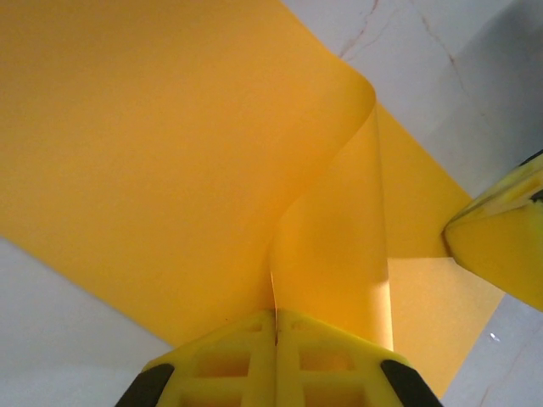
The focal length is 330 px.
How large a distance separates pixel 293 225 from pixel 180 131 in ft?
0.142

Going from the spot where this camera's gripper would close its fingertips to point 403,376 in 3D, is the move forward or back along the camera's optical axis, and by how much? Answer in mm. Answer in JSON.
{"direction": "back", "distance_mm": 35}

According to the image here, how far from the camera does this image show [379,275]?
110 millimetres

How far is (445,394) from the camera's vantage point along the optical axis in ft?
0.394

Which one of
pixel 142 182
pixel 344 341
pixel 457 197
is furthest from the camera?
pixel 457 197

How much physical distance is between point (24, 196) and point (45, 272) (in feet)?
0.067

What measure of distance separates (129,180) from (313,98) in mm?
60

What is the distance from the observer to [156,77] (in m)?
0.093

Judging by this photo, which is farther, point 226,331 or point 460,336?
point 460,336

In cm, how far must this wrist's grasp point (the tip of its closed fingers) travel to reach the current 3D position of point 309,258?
2.3

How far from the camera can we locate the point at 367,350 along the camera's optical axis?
0.221 feet

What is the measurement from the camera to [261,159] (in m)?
0.101

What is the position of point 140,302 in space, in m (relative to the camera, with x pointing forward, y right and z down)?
(0.092, -0.037, 0.028)

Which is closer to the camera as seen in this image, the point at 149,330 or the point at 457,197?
the point at 149,330

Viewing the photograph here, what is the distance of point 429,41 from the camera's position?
0.116 metres

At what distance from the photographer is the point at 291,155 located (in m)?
0.103

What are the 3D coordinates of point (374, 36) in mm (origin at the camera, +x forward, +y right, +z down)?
(111, 34, -56)

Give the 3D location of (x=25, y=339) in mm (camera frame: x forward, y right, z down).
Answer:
(85, -64, 35)

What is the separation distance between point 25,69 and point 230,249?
0.234 feet

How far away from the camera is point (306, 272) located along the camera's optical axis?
0.103m

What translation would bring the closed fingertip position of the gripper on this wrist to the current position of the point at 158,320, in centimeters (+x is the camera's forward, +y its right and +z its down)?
(0.0, -3.4, -0.2)

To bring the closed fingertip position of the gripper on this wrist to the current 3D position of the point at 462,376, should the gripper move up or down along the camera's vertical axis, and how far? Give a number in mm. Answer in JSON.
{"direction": "down", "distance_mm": 29}

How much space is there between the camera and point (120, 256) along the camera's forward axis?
0.091 meters

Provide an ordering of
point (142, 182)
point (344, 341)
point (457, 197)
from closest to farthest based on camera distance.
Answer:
point (344, 341) < point (142, 182) < point (457, 197)

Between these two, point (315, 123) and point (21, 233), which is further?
point (315, 123)

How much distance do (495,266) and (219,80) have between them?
9.9 centimetres

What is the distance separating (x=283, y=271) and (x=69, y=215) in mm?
61
